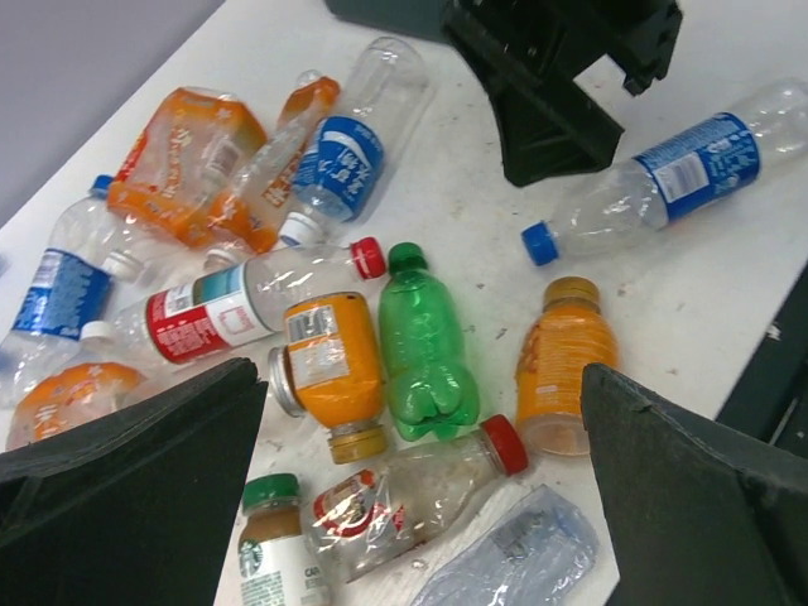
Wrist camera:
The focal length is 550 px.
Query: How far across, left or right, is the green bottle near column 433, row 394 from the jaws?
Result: Should be 0.1 inches right.
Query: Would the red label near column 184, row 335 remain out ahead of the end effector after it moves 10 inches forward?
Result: No
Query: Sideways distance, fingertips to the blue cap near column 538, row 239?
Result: I'd say 3.0 inches right.
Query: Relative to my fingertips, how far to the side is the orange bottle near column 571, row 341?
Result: Just about 3.5 inches right.
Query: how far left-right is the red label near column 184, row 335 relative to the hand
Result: 7.6 inches left.
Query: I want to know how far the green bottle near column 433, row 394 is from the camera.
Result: 13.6 inches.
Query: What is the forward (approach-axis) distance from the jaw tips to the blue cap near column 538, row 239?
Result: 8.4 inches in the pointing direction.
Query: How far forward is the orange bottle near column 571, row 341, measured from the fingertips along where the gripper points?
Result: The orange bottle near column 571, row 341: 4.7 inches.
